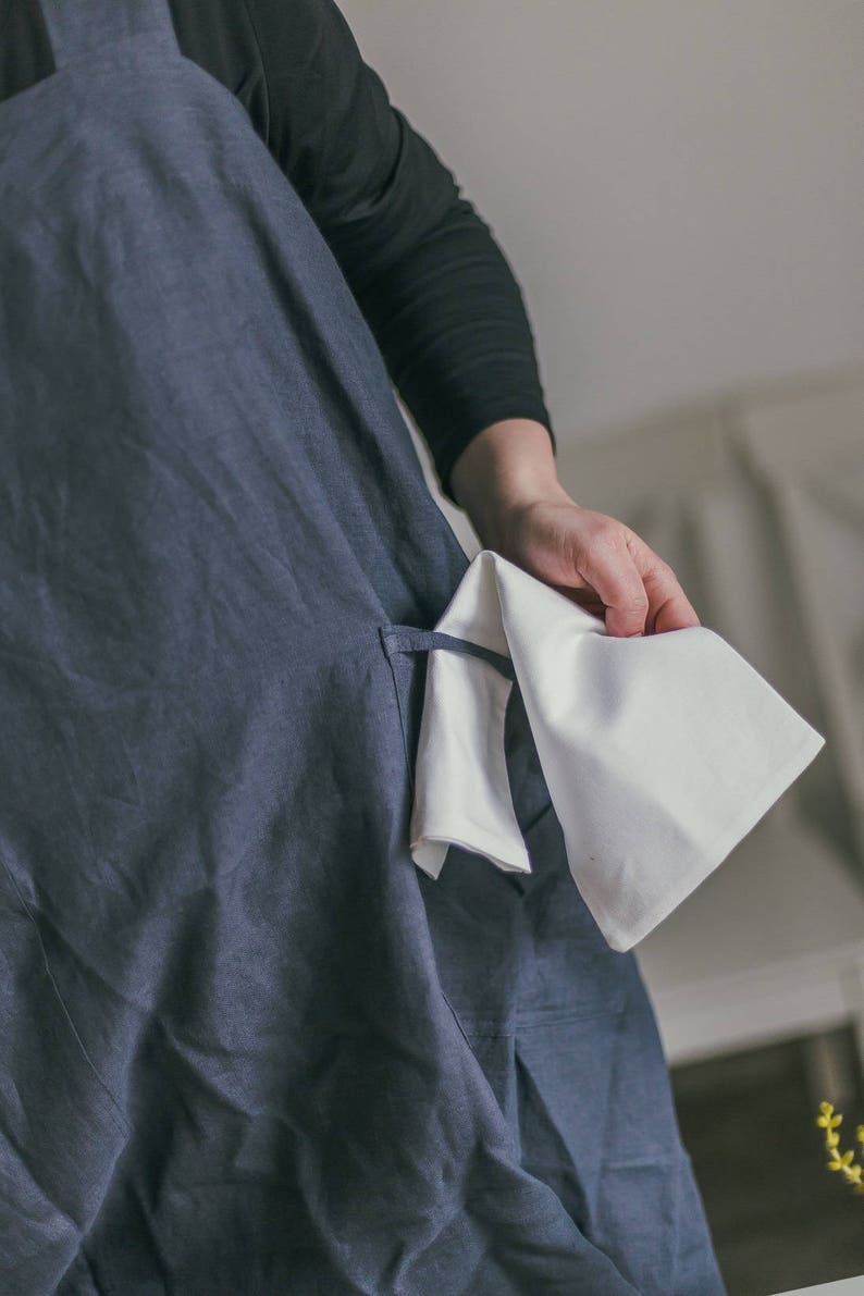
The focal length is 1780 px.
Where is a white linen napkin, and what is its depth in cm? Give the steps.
Pixel: (597, 748)
Edges: (427, 686), (768, 806)
Size in pixels = sqrt((768 - 427)^2 + (806 - 686)^2) = 361 px
Physical size ≈ 22.0 cm
Depth = focal length * physical size / size in pixels = 1780 * 22.0 / 361 = 108.5 cm
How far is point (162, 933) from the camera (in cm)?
109.7
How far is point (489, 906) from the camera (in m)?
1.18
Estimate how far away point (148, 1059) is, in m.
1.13
